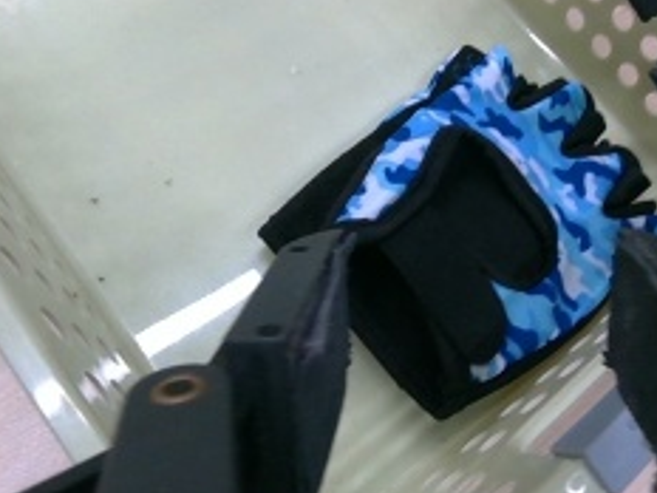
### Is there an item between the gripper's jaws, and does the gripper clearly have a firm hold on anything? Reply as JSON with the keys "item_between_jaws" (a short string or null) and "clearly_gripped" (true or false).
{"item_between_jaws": "fingerless glove", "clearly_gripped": false}

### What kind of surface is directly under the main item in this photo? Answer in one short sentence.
It is lying on the smooth, pale bottom of a plastic container with holes in its sides.

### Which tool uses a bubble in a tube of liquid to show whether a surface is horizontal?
A spirit level

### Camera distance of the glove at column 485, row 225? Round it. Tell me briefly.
Roughly 18 cm from the viewpoint.

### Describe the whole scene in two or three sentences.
A black fingerless glove with a blue and white camouflage pattern lies in a pale plastic basket with perforated sides. The dark jaws of a gripper reach in from the bottom and right of the view. Light reflects off the basket's shiny surface.

